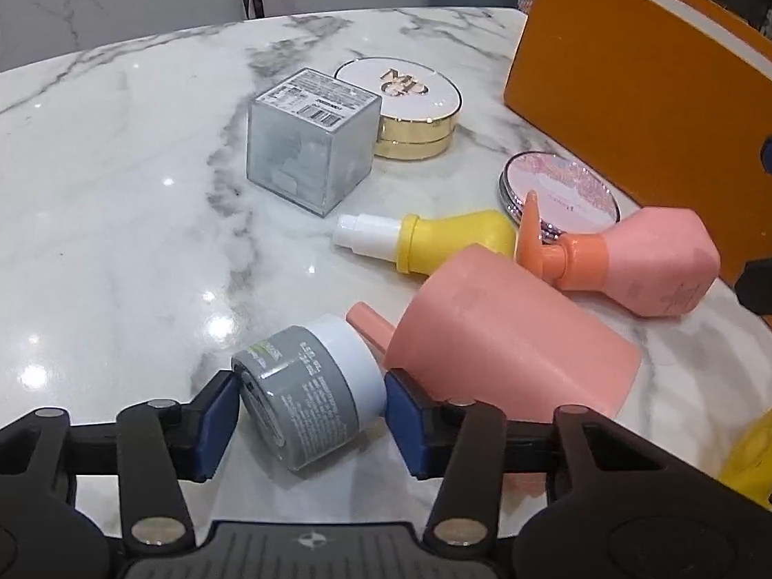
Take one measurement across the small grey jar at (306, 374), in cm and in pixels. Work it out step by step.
Physical size ~ 3.7 cm
Endpoints: (284, 329), (343, 446)
Size in pixels = sqrt((343 - 284)**2 + (446 - 329)**2) = 131 px
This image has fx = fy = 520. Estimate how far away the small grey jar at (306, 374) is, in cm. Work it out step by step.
Distance from the camera = focal length * physical size / size in pixels = 520 * 3.7 / 131 = 14.7 cm
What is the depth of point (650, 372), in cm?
19.2
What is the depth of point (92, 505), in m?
0.14
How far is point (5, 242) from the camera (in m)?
0.21
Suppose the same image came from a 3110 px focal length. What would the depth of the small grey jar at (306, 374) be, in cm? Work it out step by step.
Distance from the camera = focal length * physical size / size in pixels = 3110 * 3.7 / 131 = 87.8 cm
